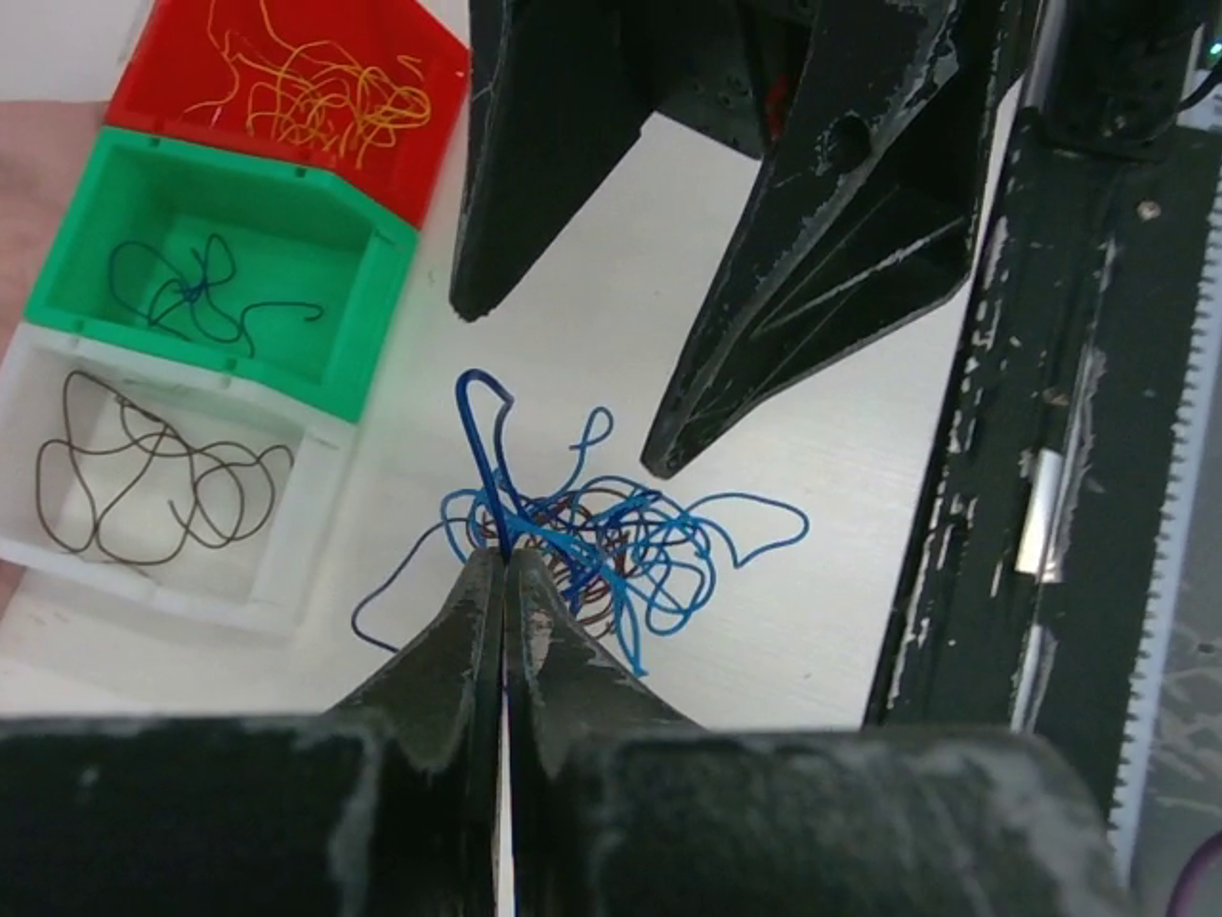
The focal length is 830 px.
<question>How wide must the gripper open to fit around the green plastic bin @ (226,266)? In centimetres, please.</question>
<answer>11.8</answer>
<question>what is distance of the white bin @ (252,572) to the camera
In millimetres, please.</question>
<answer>473</answer>
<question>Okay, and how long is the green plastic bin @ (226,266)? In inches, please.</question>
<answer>7.2</answer>
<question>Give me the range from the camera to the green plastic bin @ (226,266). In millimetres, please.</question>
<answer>518</answer>
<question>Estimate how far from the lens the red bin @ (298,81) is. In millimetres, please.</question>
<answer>504</answer>
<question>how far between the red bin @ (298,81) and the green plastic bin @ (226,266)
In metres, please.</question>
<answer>0.122</answer>
